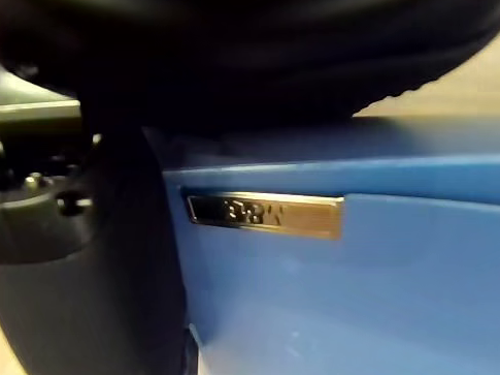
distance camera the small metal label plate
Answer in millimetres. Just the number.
63
